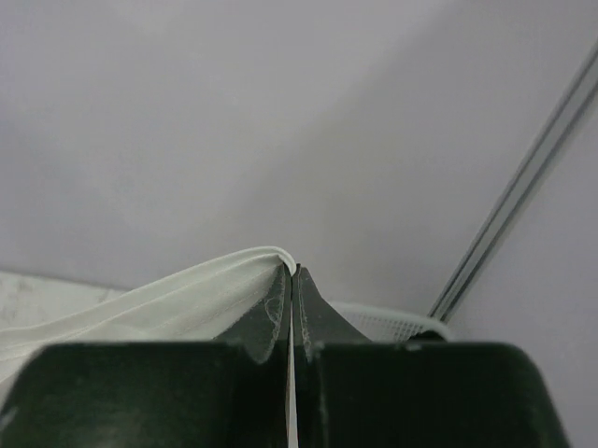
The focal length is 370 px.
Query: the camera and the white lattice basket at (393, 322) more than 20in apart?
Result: Yes.
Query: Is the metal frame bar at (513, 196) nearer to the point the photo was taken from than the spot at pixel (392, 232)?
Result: Yes.
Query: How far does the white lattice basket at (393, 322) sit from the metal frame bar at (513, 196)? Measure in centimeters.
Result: Around 31.9cm, point to point.
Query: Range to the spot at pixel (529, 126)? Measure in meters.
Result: I'd estimate 0.496m.
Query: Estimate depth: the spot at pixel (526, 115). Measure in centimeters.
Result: Looks like 48.7cm.
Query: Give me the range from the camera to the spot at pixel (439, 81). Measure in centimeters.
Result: Roughly 46.8cm from the viewpoint.
